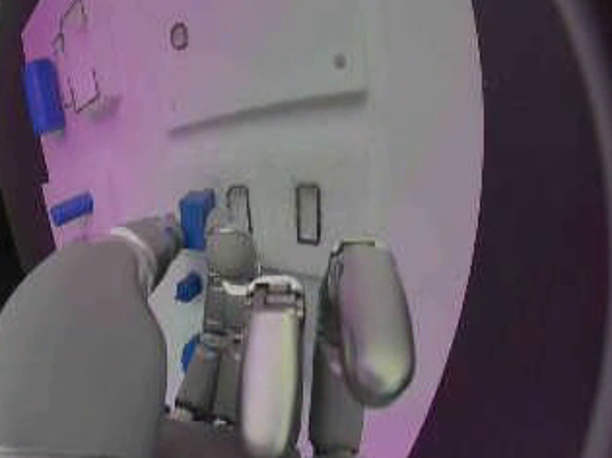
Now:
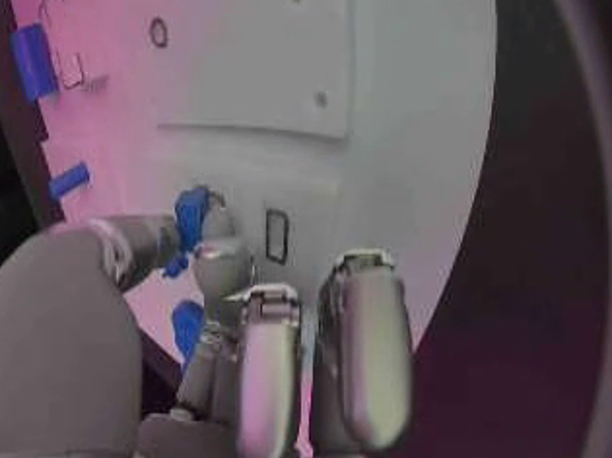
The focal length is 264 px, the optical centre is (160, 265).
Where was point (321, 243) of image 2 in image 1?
[355, 209]
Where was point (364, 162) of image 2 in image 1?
[382, 115]
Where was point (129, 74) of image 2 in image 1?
[144, 86]
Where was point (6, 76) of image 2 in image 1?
[9, 124]
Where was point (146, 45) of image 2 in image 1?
[165, 50]
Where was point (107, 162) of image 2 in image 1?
[113, 186]
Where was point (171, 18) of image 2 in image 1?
[191, 20]
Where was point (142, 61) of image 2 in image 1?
[160, 66]
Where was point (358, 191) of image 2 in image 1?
[380, 146]
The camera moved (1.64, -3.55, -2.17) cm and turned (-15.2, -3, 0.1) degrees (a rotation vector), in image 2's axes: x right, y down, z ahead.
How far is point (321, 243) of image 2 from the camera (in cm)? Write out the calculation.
In image 1: (355, 209)
Lens distortion: too large to triangulate
Depth: about 10.3 cm
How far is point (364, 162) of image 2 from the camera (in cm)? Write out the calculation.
In image 1: (382, 115)
Lens distortion: too large to triangulate
Depth: about 7.9 cm
